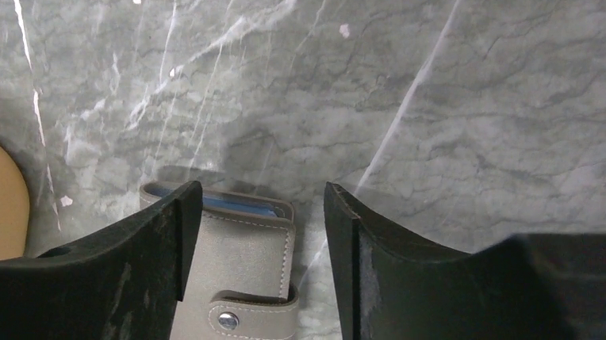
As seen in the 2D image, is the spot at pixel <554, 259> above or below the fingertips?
Below.
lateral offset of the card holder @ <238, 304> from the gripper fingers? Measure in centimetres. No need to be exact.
Left: 1 cm.
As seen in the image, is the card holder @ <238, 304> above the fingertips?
No.
